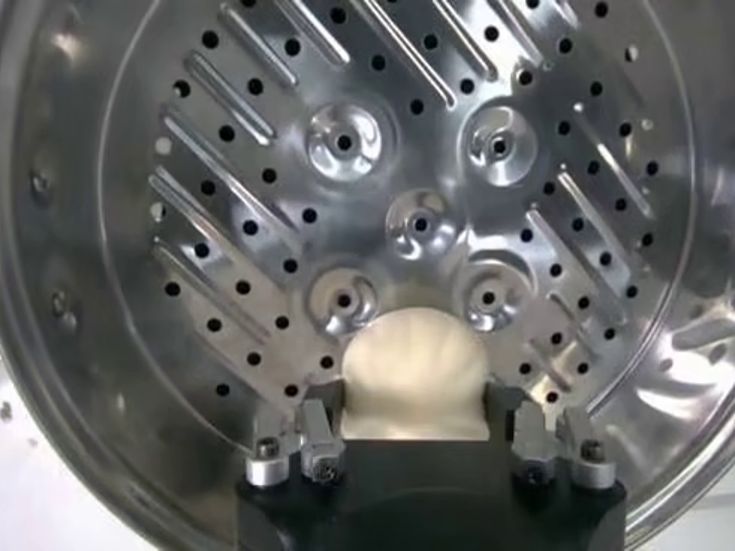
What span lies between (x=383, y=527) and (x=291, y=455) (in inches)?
1.63

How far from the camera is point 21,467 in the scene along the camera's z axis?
0.391m

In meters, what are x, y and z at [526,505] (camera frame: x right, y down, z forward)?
(0.044, 0.064, 0.133)

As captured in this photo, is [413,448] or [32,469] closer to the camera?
[413,448]

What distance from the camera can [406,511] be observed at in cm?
13.1

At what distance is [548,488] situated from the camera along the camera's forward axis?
140 millimetres

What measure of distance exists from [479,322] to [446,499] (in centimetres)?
11.3

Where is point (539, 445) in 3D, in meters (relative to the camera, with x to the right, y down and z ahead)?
(0.055, 0.054, 0.154)

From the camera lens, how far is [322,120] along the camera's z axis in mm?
213

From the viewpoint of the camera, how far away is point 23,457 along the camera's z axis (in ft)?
1.275

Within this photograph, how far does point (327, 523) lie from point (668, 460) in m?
0.154

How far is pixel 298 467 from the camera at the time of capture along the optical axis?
0.152 metres

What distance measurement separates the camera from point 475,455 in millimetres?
156

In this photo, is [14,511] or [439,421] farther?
[14,511]

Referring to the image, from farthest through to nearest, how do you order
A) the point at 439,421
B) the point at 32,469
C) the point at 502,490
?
1. the point at 32,469
2. the point at 439,421
3. the point at 502,490

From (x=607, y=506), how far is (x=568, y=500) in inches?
0.42

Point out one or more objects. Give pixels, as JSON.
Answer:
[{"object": "cream-white bun", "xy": [413, 375]}, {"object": "perforated tray", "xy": [415, 211]}]

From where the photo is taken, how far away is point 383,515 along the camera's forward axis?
130mm
